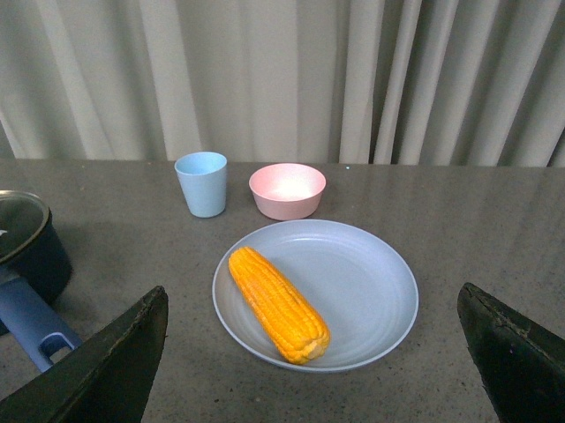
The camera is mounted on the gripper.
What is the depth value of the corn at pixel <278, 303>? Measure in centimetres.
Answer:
I'd estimate 34.1 cm.
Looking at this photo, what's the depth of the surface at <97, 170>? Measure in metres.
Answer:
Looks like 0.682 m.
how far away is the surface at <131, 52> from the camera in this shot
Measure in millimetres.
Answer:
Close to 627 mm.
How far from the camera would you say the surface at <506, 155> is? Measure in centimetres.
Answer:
Roughly 70.4 cm from the viewpoint.
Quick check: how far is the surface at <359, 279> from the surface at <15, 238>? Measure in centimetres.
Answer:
It's about 42.0 cm.
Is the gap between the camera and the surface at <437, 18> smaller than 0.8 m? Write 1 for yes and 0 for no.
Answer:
1
